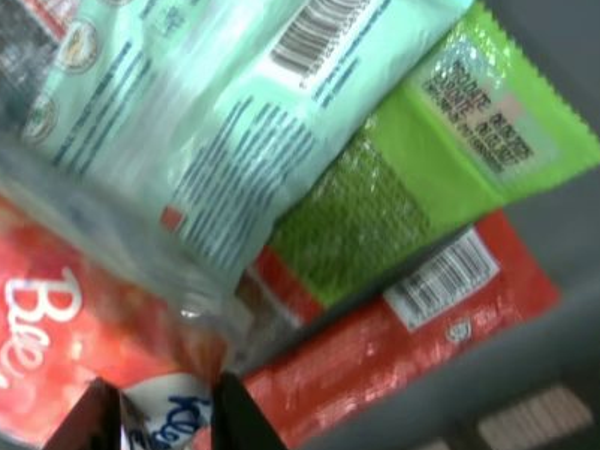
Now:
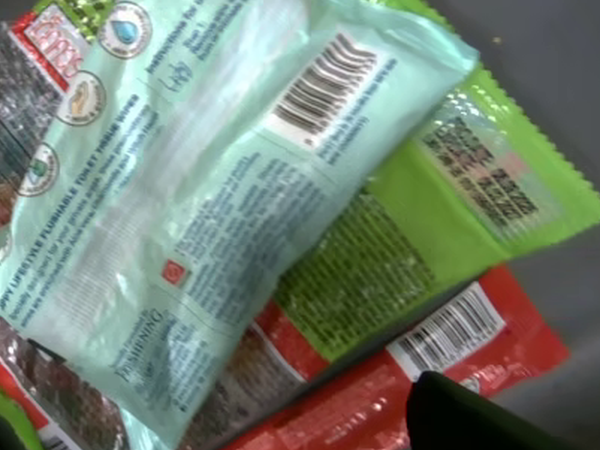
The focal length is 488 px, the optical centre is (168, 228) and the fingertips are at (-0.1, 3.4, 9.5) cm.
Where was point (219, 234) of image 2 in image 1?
[214, 179]
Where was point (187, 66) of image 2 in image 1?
[180, 11]
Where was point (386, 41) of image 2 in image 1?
out of view
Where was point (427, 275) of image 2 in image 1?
[422, 221]
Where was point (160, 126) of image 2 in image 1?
[154, 72]
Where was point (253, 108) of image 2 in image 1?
[248, 52]
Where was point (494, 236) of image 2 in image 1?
[490, 182]
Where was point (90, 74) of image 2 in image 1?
[84, 21]
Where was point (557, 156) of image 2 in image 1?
[555, 99]
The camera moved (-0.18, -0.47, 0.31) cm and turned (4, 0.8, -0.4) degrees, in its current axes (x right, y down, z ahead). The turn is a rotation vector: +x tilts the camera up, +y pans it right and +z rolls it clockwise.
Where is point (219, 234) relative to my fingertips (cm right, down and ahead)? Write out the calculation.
Match in image 1: (214, 179)
Lens distortion: small
With the camera's turn undone = (214, 179) rotated by (-4, -0.8, 0.4) degrees = (207, 214)
Disparity in y = 214 - 234 = -20 px
Pixels from centre = 214 - 228 = -14 px
Depth = (focal length * move down - pixels from centre * move ahead) / disparity = (488 * (-0.47) - (-14) * 0.31) / (-20) = (-229.36 - (-4.34)) / (-20) = -225.02 / (-20) = 11.3 cm
Right of the camera = (x - centre x) * depth / focal length = (219 - 168) * 11.3 / 488 = 1.2 cm
Down from the camera = (y - centre y) * depth / focal length = (234 - 228) * 11.3 / 488 = 0.1 cm
Offset = (right, down, depth) - fingertips = (1.2, 0.1, 11.3) - (-0.1, 3.4, 9.5) = (1.3, -3.3, 1.8) cm
Would the fingertips close on that exact spot? no
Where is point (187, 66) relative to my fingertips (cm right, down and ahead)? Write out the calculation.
Match in image 1: (180, 11)
Lens distortion: small
With the camera's turn undone = (180, 11) rotated by (-4, -0.8, 0.4) degrees = (174, 51)
Disparity in y = 51 - 66 = -15 px
Pixels from centre = 51 - 228 = -177 px
Depth = (focal length * move down - pixels from centre * move ahead) / disparity = (488 * (-0.47) - (-177) * 0.31) / (-15) = (-229.36 - (-54.87)) / (-15) = -174.49 / (-15) = 11.6 cm
Right of the camera = (x - centre x) * depth / focal length = (187 - 168) * 11.6 / 488 = 0.5 cm
Down from the camera = (y - centre y) * depth / focal length = (66 - 228) * 11.6 / 488 = -3.9 cm
Offset = (right, down, depth) - fingertips = (0.5, -3.9, 11.6) - (-0.1, 3.4, 9.5) = (0.6, -7.3, 2.1) cm
Would the fingertips close on that exact spot? no
